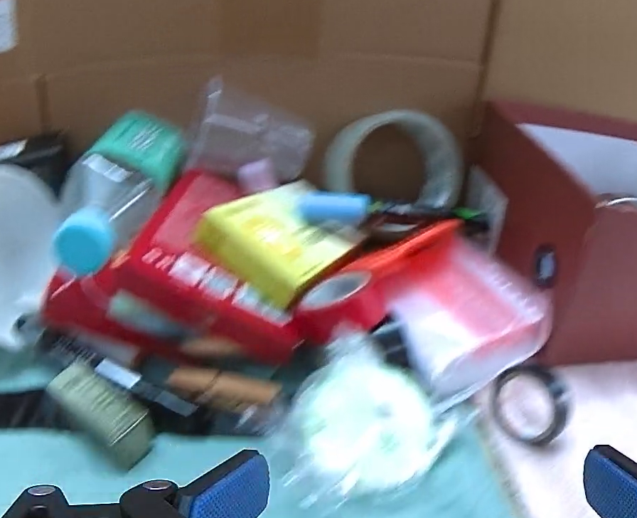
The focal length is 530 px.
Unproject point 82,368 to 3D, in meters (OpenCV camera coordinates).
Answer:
(-0.127, 0.052, 0.258)

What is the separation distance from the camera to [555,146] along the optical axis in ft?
1.291

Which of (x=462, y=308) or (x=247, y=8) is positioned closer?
(x=462, y=308)

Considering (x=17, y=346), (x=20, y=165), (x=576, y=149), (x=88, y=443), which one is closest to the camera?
(x=88, y=443)

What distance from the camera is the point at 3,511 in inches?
7.86

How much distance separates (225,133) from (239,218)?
0.237 feet

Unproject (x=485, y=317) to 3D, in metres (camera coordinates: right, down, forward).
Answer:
(0.090, 0.031, 0.275)

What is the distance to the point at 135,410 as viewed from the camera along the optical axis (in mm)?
233

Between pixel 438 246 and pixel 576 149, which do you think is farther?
pixel 576 149

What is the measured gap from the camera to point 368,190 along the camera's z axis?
0.415 meters

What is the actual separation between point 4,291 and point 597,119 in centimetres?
46.1

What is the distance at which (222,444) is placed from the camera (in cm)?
24.5

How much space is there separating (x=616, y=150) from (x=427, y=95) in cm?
17.3

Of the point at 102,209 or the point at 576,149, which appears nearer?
the point at 102,209

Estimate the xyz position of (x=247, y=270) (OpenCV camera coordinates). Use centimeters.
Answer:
(-3.8, 0.6, 28.2)

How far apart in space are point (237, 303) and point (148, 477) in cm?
9.7

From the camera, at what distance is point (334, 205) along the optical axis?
0.331m

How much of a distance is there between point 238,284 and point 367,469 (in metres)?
0.119

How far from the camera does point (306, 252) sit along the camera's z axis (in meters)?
0.303

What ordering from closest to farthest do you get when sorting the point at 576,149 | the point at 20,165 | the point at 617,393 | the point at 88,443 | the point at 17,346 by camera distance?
the point at 88,443 → the point at 617,393 → the point at 17,346 → the point at 20,165 → the point at 576,149

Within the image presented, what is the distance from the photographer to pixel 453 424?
0.772ft

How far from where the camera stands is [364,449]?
0.217 m

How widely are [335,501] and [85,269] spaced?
6.56 inches
